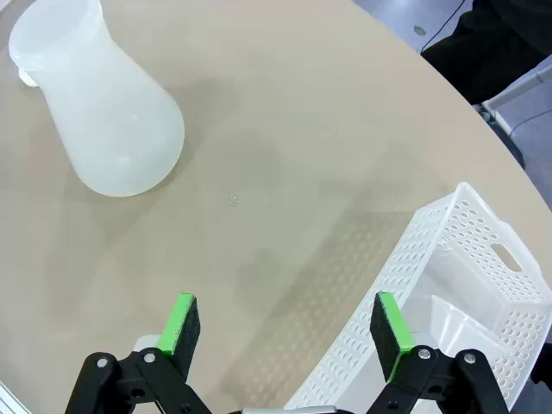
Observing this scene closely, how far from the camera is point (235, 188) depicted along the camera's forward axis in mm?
265

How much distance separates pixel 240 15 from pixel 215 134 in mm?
145

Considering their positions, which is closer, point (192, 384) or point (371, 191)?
point (192, 384)

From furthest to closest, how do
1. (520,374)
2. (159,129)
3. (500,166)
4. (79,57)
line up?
1. (500,166)
2. (520,374)
3. (159,129)
4. (79,57)

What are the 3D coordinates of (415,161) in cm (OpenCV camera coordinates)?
(14.4, -5.2, 30.1)

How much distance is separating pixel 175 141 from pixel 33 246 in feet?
0.555

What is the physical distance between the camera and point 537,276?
24.1cm

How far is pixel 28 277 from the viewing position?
219 mm

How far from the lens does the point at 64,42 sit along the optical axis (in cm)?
9.3

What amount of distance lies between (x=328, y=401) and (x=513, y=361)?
0.768ft

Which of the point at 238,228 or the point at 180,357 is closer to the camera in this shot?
the point at 180,357

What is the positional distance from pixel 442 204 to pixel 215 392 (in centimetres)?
25.8

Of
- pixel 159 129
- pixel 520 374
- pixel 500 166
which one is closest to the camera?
pixel 159 129

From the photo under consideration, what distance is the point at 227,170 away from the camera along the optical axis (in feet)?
0.870

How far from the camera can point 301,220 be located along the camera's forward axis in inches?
10.68

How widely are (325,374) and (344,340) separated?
0.113 ft

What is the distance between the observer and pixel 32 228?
226mm

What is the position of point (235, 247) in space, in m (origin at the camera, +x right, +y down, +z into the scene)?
(-0.035, 0.030, 0.258)

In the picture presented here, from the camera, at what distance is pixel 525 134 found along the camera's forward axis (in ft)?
5.056

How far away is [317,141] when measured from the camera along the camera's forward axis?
28.4cm

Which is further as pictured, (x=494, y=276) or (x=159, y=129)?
(x=494, y=276)

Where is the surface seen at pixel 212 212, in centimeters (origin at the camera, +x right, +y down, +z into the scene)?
(-5.5, 0.1, 25.8)

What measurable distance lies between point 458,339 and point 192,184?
1.051 ft
